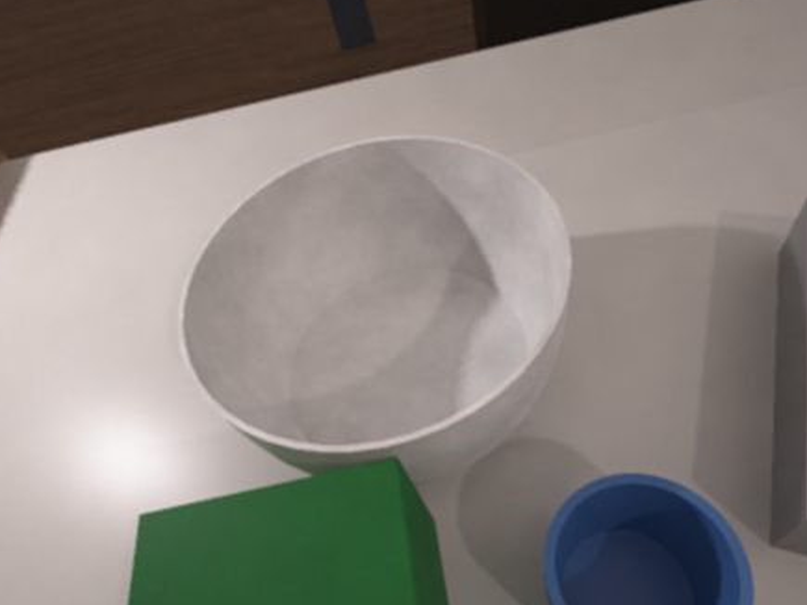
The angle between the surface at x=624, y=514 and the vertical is 7 deg.
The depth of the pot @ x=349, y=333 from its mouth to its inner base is 85 millimeters.
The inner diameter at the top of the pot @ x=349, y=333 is 177 millimeters.
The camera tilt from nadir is 40 deg.
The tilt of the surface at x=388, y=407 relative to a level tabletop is 0 deg.
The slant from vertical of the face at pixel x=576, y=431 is 90 deg.
